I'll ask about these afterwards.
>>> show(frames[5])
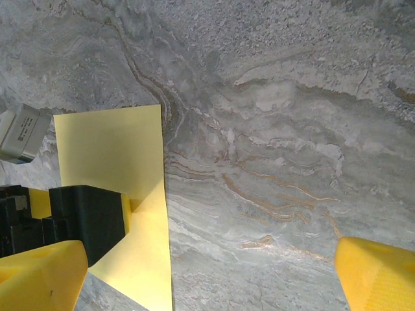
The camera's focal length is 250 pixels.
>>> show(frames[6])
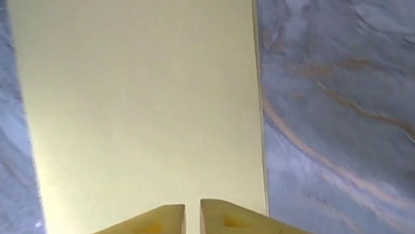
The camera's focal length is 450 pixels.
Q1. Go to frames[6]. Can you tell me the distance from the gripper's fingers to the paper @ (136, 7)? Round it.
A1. 0.07 m.

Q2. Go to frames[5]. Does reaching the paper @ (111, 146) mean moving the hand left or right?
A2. Left.

